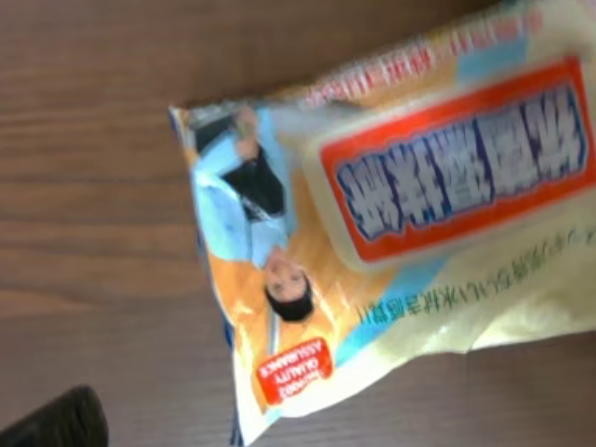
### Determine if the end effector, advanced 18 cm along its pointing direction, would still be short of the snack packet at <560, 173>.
no

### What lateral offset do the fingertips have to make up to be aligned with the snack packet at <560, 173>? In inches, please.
right 2.6 in

